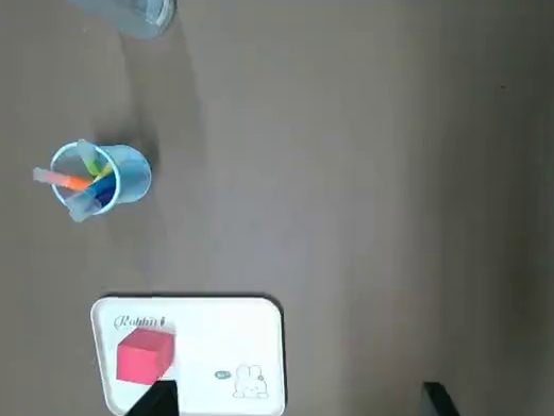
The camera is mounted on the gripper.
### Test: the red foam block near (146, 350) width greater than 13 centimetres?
no

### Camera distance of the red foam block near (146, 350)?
60.7 centimetres

